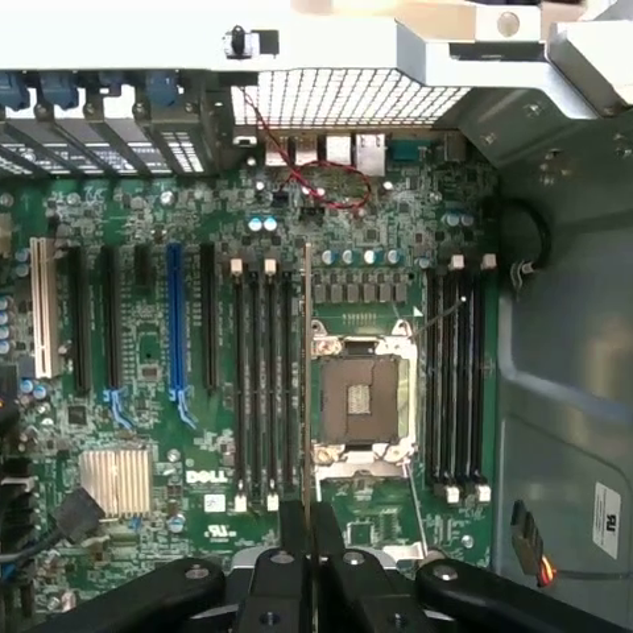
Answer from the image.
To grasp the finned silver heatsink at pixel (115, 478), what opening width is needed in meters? Somewhere near 0.044 metres.
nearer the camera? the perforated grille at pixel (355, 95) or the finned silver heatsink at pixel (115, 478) The perforated grille is closer.
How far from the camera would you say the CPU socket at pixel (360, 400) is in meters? 0.339 metres or so.
